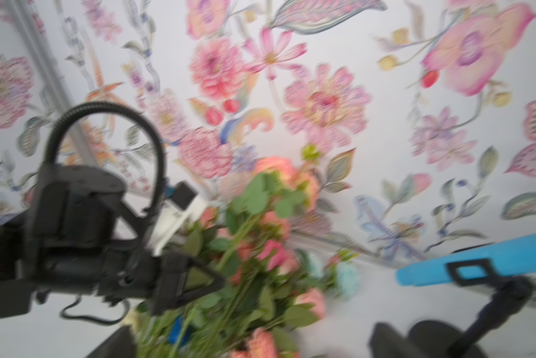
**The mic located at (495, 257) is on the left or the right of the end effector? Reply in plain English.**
Right for the mic located at (495, 257).

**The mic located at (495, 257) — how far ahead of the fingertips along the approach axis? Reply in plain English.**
Close to 152 millimeters.

